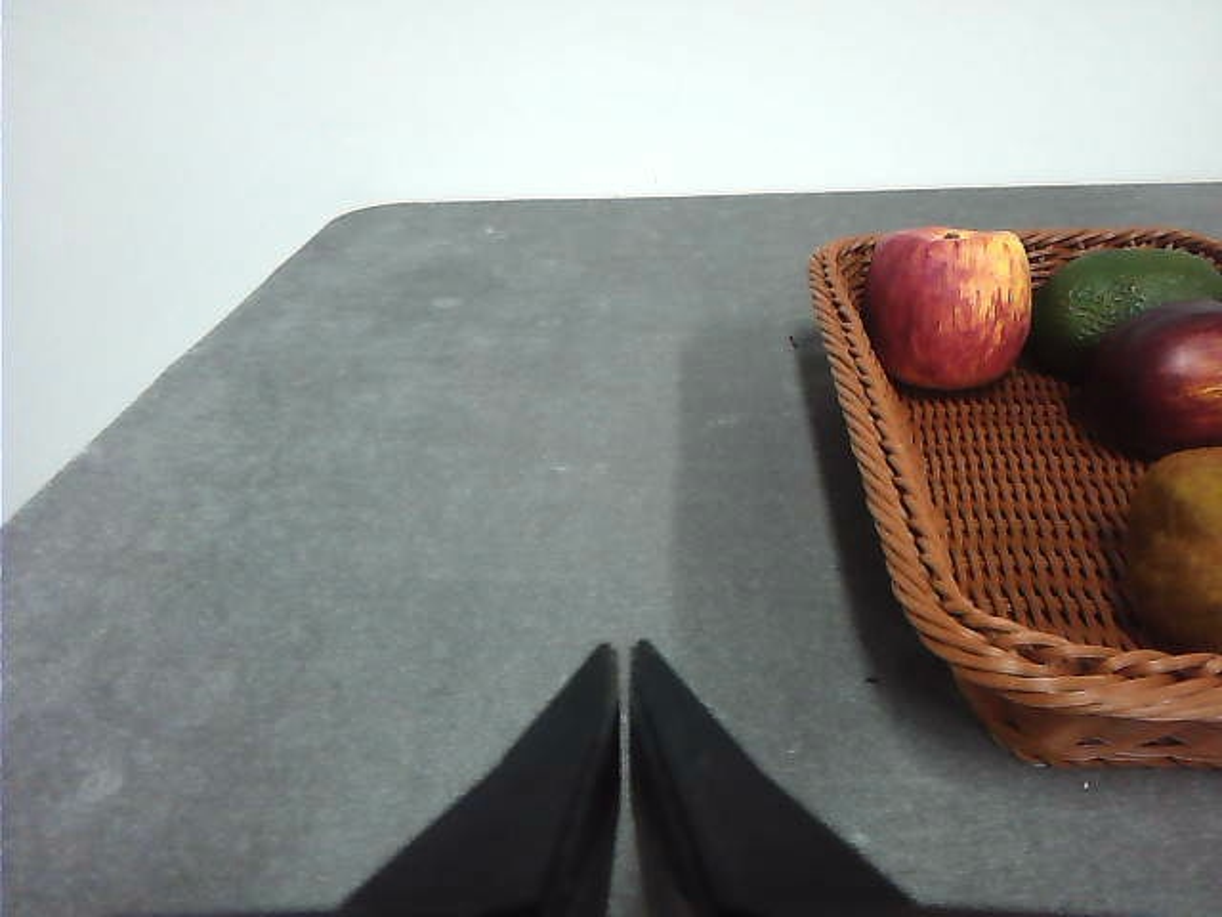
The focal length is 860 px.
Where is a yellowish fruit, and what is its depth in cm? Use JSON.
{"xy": [1175, 547], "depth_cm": 24.8}
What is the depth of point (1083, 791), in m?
0.234
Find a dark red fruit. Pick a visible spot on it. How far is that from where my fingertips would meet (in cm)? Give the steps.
Where the fingertips would meet: at (632, 667), depth ≈ 12.3 cm
Dark red fruit: at (1169, 373), depth ≈ 31.6 cm
Forward = object depth − fingertip depth = 31.6 − 12.3 = 19.3 cm
Right of the fingertips ≈ 19.6 cm
Down from the fingertips ≈ -6.1 cm
Total distance = √(forward² + right² + down²) = √(19.3² + 19.6² + (-6.1)²) = 28.2 cm
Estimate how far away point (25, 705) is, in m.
0.272
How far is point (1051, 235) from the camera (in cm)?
41.3
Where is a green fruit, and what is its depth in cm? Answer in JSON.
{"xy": [1117, 291], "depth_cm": 36.7}
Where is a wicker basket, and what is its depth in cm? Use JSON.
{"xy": [883, 480], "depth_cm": 26.1}
